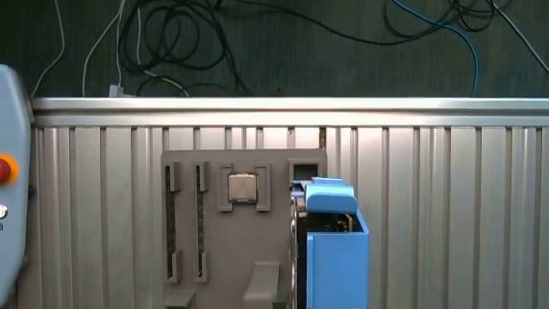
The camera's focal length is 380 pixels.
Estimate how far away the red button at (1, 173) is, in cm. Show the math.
True span ≈ 2.8 cm
Endpoints: (1, 159), (1, 183)
Span in the image = 183 − 159 = 24 px
Distance = focal length × true span ÷ span in the image = 380 × 2.8 ÷ 24 = 44.3 cm
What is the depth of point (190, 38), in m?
1.311
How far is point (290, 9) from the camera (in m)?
1.309
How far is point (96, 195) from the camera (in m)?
0.482
